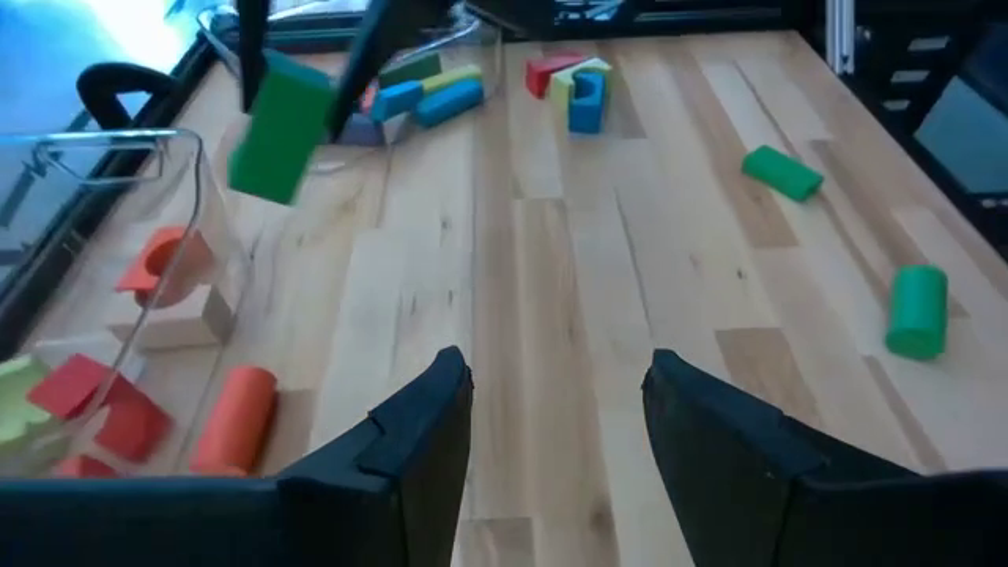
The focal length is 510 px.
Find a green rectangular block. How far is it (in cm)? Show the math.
Position in the image: (772, 166)
Endpoints: (748, 154), (815, 190)
Size in pixels = sqrt((815 - 748)^2 + (190 - 154)^2) = 76 px
Physical size: about 6.2 cm
Depth = focal length * physical size / size in pixels = 510 * 6.2 / 76 = 41.6 cm
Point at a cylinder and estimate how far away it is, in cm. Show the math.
Position in the image: (229, 446)
Endpoints: (210, 414), (265, 433)
Size in pixels = sqrt((265 - 210)^2 + (433 - 414)^2) = 58 px
Physical size: about 3.2 cm
Depth = focal length * physical size / size in pixels = 510 * 3.2 / 58 = 28.1 cm
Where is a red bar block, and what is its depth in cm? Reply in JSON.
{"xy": [541, 68], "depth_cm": 52.8}
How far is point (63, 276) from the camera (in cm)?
39.5
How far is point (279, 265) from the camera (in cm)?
39.9
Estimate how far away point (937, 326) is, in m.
0.310
